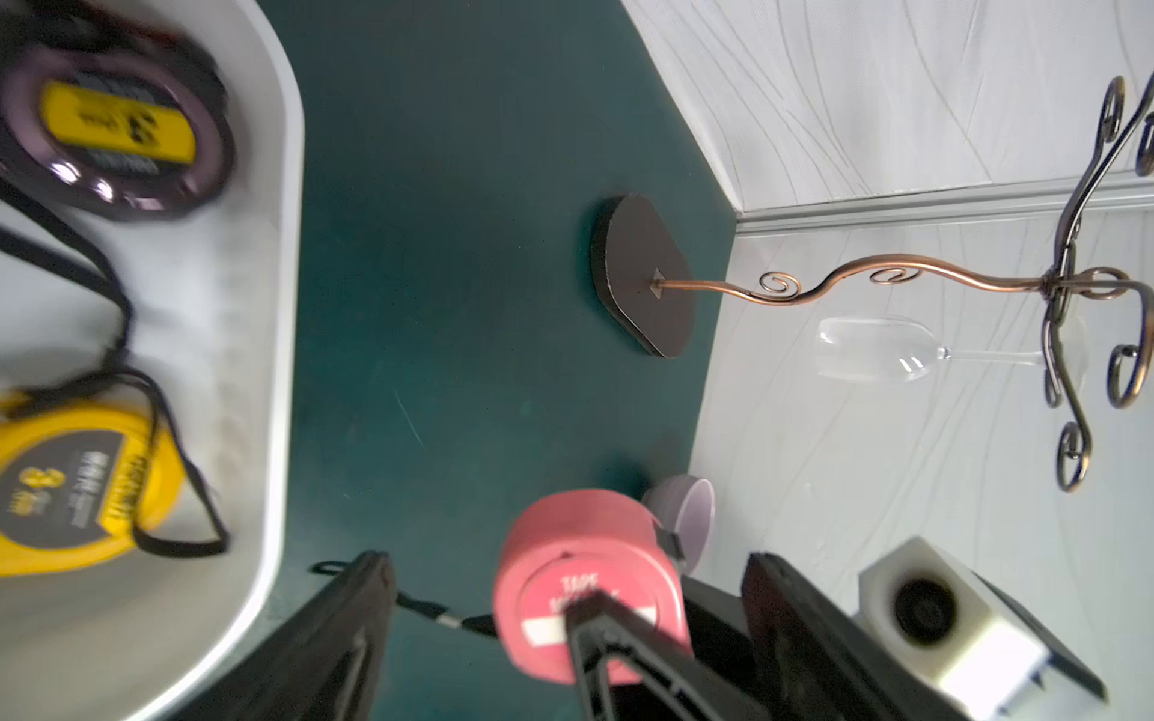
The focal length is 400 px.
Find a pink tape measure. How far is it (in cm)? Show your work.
Position in the image: (583, 547)
Opposite edges: (493, 606), (671, 562)
Size in the image = √((671 - 493)² + (606 - 562)²) = 183 px
Actual size ≈ 5.2 cm
Distance = focal length · actual size / size in the image = 400 · 5.2 / 183 = 11.4 cm
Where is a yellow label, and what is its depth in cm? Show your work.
Position in the image: (146, 121)
Opposite edges: (112, 149), (124, 98)
Size in the image = √((124 - 112)² + (149 - 98)²) = 52 px
Actual size ≈ 1.7 cm
Distance = focal length · actual size / size in the image = 400 · 1.7 / 52 = 13.1 cm
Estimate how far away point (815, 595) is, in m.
0.078
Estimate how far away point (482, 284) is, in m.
0.292
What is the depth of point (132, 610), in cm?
16.4
